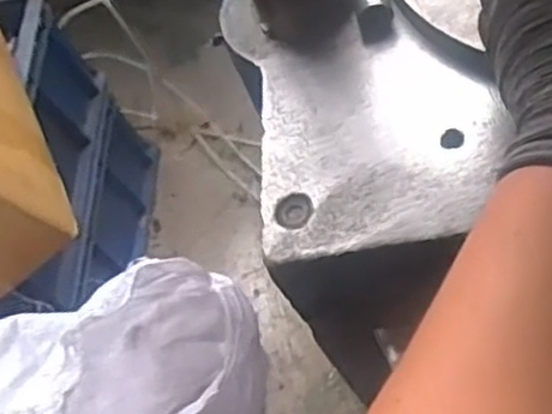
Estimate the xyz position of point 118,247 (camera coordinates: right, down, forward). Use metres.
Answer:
(-0.165, 0.042, 0.935)

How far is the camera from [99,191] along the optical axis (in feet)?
2.981

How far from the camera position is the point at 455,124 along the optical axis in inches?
17.92

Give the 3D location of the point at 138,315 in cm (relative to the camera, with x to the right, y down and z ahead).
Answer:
(-7.2, 5.9, 47.3)

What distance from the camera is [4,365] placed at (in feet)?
1.570

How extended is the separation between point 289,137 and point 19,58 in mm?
422

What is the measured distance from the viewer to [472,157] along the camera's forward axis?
0.439 metres

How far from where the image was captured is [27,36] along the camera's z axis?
0.823 metres

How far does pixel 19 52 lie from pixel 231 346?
19.61 inches

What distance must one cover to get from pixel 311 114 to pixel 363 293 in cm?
12.1

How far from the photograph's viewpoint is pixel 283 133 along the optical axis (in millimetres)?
483

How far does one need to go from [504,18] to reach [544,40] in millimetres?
37

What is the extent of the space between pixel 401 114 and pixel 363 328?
150 mm

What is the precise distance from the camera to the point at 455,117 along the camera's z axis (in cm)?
45.8

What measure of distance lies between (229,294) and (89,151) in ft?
1.693

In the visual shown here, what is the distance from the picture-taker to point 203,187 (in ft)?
3.331

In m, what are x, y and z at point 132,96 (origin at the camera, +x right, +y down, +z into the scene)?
(-0.184, -0.154, 1.118)

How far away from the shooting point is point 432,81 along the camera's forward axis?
478 millimetres
